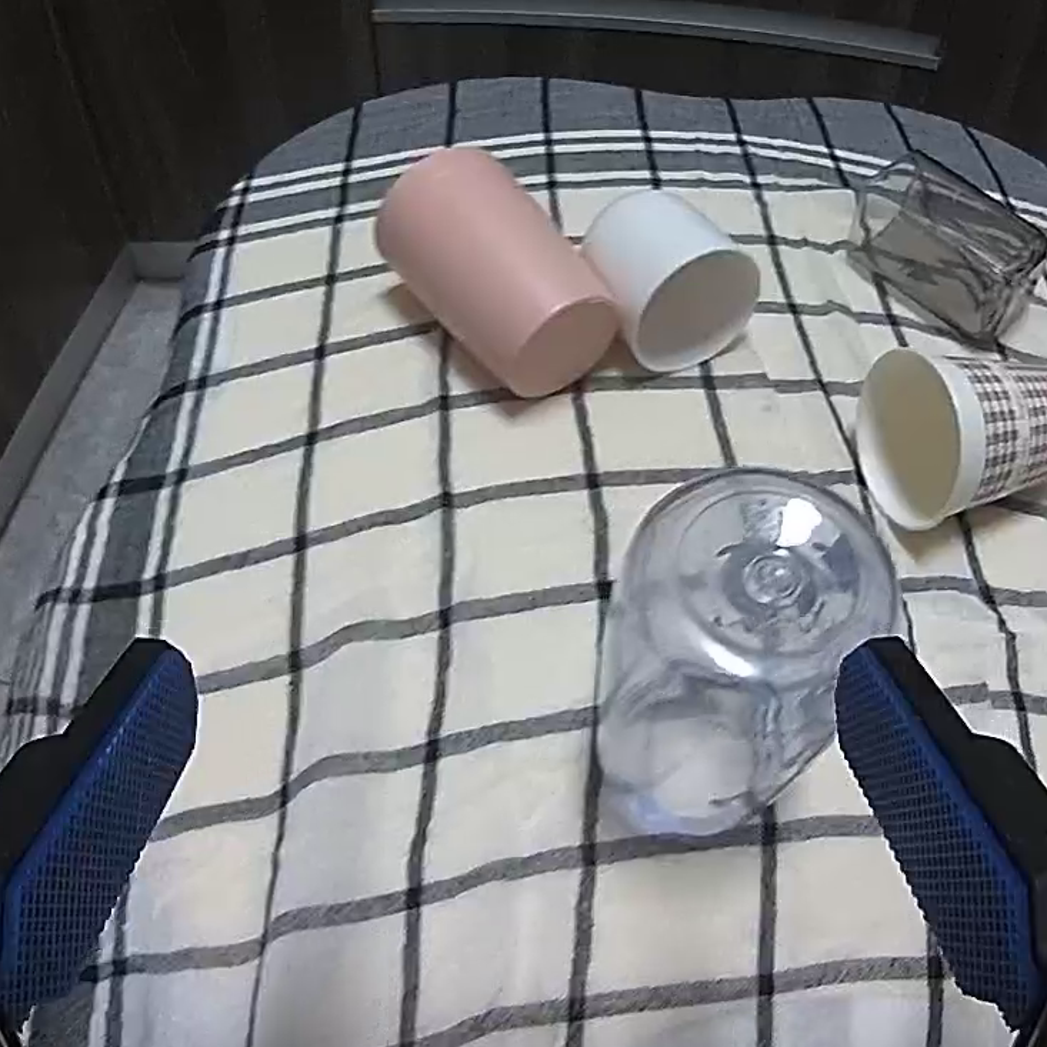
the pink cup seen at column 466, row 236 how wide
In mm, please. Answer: 65mm
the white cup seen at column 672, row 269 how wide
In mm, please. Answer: 56mm
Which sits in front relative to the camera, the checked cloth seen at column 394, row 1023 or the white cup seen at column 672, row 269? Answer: the checked cloth
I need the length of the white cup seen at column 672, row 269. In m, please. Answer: 0.083m
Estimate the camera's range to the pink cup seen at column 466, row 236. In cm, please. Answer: 37.3cm
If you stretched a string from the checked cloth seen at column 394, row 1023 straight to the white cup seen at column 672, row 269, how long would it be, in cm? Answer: 30.0cm
